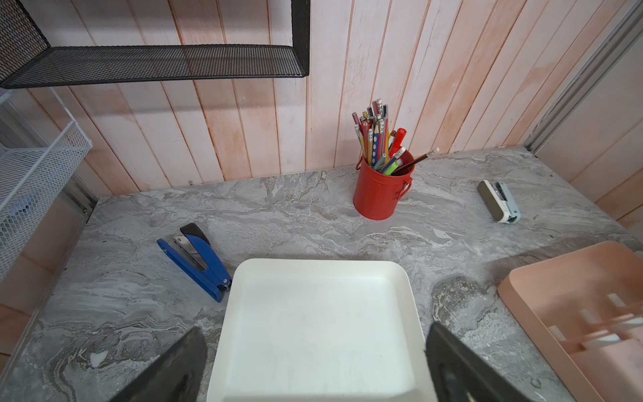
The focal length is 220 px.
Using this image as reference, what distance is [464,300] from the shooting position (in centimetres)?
36.6

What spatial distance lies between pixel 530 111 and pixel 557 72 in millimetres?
88

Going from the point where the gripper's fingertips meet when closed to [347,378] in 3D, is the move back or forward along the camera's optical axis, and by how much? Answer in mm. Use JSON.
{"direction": "forward", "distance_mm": 198}

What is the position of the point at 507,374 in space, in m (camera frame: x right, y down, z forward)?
(0.261, 0.215, 0.306)

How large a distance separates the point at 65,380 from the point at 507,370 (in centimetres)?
58.5

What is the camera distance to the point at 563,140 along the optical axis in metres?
0.604

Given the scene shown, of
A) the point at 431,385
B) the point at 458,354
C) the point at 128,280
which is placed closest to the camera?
the point at 458,354

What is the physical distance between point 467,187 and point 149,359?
0.666m

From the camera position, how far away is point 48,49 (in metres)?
0.290

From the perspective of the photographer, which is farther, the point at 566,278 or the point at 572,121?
the point at 572,121

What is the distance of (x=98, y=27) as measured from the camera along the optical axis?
1.053 ft

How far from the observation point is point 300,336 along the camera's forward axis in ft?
1.054

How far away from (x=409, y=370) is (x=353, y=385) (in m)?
0.078

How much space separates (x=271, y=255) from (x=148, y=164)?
325 mm

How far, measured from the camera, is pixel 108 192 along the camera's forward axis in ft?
1.620

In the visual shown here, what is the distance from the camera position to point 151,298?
35.0 cm

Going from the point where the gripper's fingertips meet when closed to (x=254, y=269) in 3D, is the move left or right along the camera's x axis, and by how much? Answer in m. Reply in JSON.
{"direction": "left", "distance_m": 0.099}

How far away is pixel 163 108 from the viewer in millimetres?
410

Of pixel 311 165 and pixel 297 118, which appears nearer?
pixel 297 118

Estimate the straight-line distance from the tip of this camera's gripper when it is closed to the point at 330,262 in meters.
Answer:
0.271

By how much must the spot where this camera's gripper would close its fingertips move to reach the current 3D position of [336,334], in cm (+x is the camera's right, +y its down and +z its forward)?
(2.9, 12.3, 22.8)

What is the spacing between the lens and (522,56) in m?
0.490

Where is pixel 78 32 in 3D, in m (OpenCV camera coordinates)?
(-0.337, -0.231, 0.320)

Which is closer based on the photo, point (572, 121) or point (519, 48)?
point (519, 48)

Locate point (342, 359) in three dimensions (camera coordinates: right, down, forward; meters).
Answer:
(0.037, 0.196, 0.306)

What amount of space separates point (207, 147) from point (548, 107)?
87.1cm

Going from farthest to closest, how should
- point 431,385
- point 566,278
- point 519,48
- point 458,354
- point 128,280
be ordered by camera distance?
point 519,48, point 566,278, point 128,280, point 431,385, point 458,354
